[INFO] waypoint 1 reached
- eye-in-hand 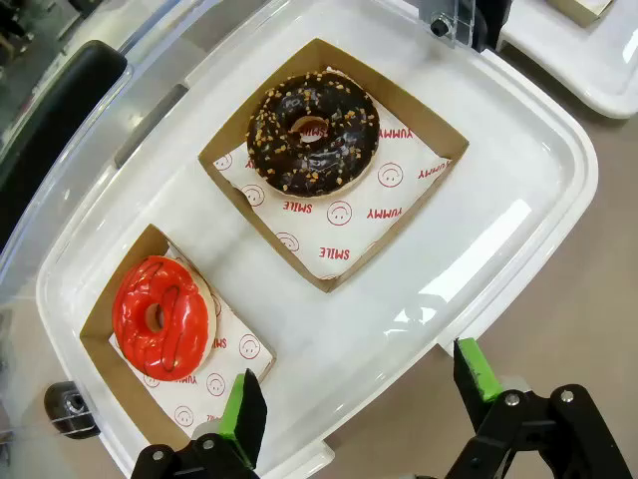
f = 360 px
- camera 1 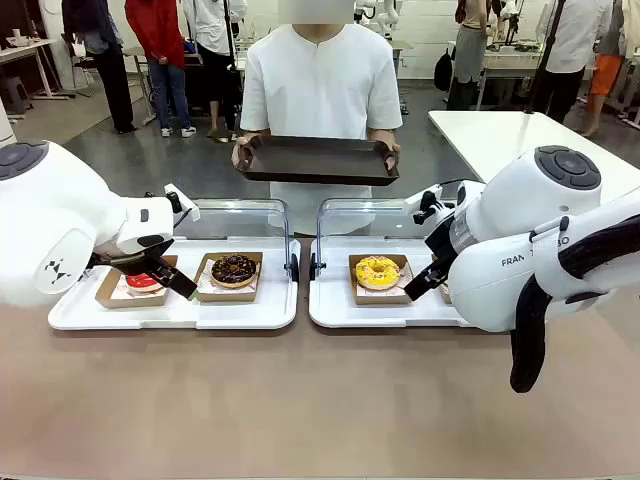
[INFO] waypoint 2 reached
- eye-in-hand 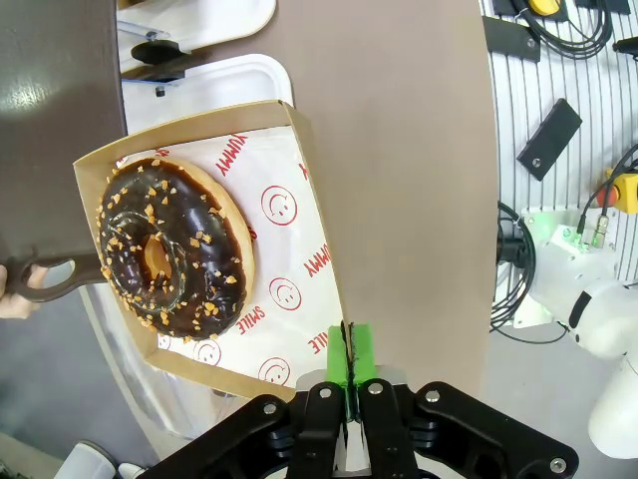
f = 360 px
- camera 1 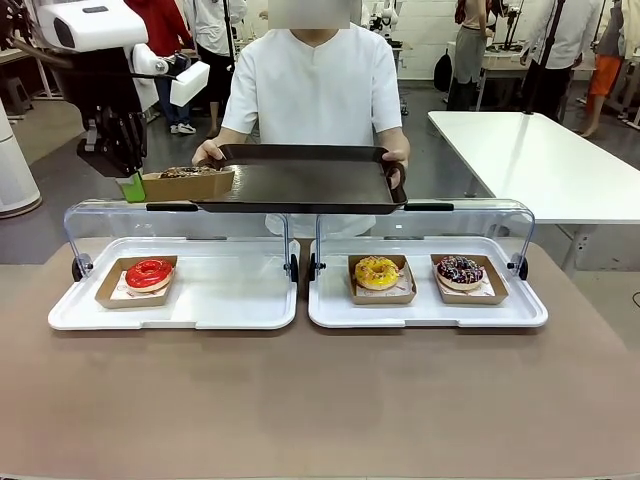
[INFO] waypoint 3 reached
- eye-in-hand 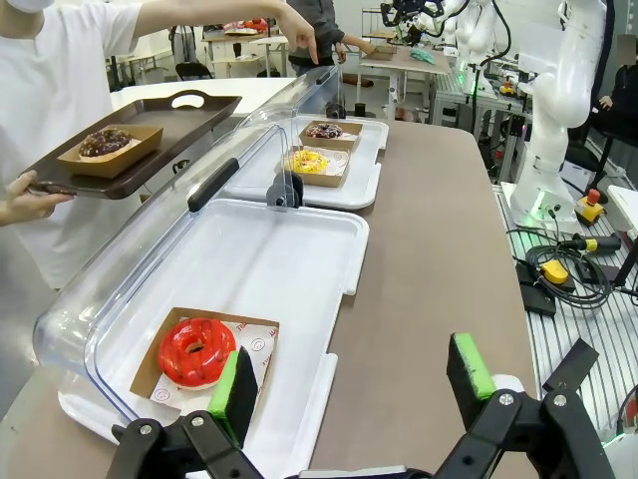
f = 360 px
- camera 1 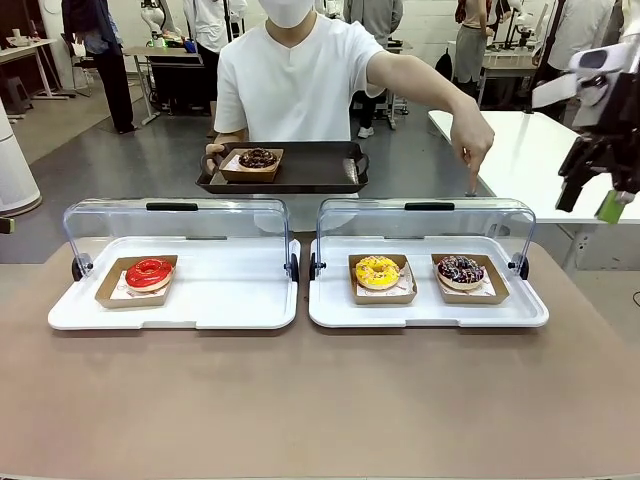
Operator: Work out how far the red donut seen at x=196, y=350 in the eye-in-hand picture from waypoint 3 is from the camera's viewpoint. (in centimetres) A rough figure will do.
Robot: Its depth is about 38 cm.
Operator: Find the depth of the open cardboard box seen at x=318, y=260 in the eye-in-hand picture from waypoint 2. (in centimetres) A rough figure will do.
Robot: The open cardboard box seen at x=318, y=260 in the eye-in-hand picture from waypoint 2 sits about 16 cm away.
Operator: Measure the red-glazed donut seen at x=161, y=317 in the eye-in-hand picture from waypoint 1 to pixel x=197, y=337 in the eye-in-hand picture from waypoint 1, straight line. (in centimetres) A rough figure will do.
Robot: About 4 cm.
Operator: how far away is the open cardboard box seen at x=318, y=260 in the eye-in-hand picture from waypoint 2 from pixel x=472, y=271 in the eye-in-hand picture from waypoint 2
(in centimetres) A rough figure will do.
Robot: Roughly 39 cm in a straight line.
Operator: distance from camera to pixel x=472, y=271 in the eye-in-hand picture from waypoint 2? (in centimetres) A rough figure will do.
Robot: The camera is 47 cm from pixel x=472, y=271 in the eye-in-hand picture from waypoint 2.
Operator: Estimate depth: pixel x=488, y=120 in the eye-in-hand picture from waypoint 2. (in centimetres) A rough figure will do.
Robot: About 40 cm.
